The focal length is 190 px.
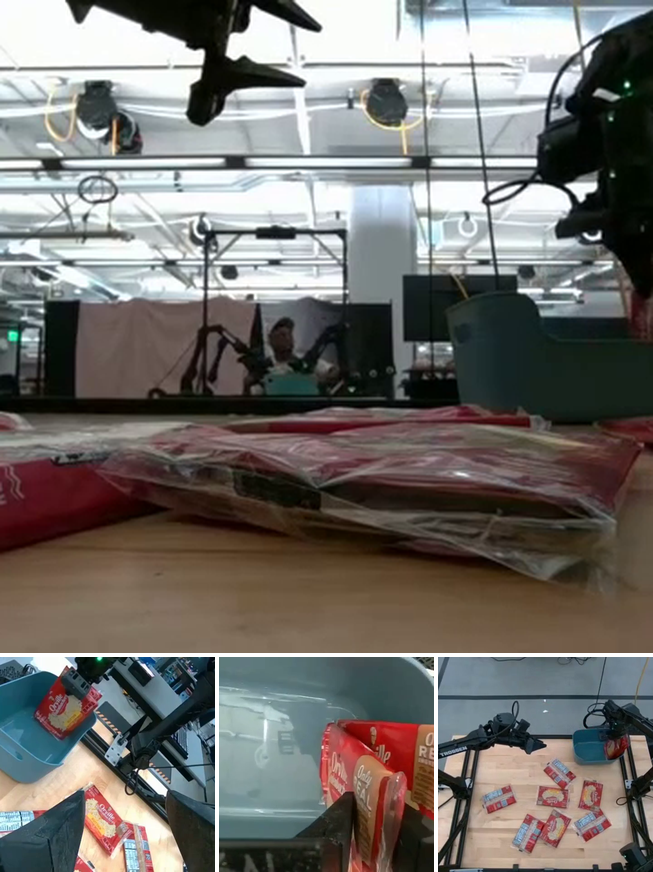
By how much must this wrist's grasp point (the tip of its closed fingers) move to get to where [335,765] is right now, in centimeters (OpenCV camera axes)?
(-1.5, -1.9, 2.4)

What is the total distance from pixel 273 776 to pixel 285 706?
0.264 feet

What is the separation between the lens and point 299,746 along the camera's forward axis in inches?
8.85

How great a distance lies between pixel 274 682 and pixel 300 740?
6.3 cm

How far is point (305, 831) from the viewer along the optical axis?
0.064 metres

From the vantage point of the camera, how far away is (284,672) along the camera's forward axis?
183mm

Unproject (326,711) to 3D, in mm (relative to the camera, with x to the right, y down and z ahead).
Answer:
(1, -58, 215)

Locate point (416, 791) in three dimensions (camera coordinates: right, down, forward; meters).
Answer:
(0.048, 0.014, 0.099)

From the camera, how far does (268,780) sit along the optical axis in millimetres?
233

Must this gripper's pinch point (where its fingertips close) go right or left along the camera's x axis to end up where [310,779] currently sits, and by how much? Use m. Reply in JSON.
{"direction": "left", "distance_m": 0.041}

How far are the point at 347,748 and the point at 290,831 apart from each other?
0.494ft

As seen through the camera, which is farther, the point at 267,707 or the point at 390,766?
the point at 267,707

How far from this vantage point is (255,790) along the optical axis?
0.235m

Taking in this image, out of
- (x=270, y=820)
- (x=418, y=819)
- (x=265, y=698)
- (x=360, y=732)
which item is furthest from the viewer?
(x=270, y=820)

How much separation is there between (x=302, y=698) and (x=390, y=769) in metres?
0.159

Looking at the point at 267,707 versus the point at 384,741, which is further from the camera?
the point at 267,707

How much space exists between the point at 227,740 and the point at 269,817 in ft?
0.331

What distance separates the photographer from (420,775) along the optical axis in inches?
3.78

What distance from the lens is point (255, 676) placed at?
19.3 cm

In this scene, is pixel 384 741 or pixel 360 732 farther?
pixel 360 732

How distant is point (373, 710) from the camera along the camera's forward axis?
0.199m

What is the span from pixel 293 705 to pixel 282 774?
79 millimetres

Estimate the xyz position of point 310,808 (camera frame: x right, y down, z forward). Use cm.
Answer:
(-2.0, 5.4, 24.3)

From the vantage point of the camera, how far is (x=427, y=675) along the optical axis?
10.9 centimetres

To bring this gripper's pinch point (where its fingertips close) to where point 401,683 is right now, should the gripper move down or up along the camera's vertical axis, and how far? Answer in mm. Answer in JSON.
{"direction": "up", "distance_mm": 76}

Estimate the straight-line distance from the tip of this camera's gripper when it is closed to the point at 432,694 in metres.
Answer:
0.079

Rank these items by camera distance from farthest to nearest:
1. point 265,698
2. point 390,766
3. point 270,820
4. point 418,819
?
point 270,820
point 265,698
point 390,766
point 418,819
